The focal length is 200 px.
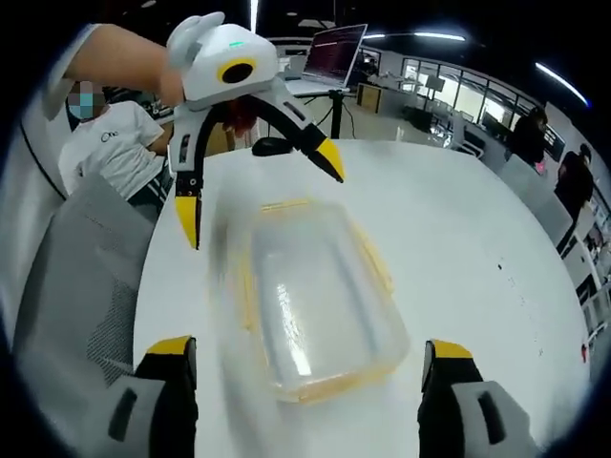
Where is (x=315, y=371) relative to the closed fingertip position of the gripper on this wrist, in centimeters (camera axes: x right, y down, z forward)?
(-0.2, 7.2, 4.0)

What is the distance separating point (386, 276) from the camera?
9.33 inches

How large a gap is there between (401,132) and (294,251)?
11.984 feet

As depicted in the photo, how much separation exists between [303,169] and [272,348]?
34.0 cm

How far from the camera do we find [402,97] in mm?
3264

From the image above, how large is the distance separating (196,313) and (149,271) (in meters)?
0.117

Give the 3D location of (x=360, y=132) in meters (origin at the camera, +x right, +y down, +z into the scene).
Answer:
(0.795, -1.615, 2.566)

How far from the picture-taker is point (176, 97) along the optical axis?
0.116 m

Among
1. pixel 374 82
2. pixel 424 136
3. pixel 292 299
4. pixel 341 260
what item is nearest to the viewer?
pixel 292 299

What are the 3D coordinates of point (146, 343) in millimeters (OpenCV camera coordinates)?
(-196, 124, 164)

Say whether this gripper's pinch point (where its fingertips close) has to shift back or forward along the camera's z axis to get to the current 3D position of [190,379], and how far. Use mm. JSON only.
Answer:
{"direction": "back", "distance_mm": 64}

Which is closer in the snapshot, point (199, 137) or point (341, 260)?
point (199, 137)

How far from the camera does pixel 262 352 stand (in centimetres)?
17.9

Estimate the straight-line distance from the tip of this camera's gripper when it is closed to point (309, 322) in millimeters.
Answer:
80

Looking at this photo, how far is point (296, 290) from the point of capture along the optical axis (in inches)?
8.90

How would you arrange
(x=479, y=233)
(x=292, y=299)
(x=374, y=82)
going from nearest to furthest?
(x=292, y=299)
(x=479, y=233)
(x=374, y=82)

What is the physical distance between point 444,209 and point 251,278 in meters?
0.378

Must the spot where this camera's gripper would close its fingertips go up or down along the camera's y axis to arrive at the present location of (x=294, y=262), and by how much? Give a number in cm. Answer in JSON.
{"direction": "up", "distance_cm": 2.9}

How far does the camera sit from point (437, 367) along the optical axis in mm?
61

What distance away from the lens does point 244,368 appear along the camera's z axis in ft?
0.543

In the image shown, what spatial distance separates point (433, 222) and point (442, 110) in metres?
4.908

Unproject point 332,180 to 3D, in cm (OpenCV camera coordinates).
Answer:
(5.1, -11.8, 37.4)

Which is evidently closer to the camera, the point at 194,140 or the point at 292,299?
the point at 194,140

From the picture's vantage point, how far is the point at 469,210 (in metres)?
0.344

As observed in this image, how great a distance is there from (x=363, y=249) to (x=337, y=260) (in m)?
0.042

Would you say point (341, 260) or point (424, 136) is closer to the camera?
point (341, 260)

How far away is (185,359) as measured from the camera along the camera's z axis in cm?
7.0
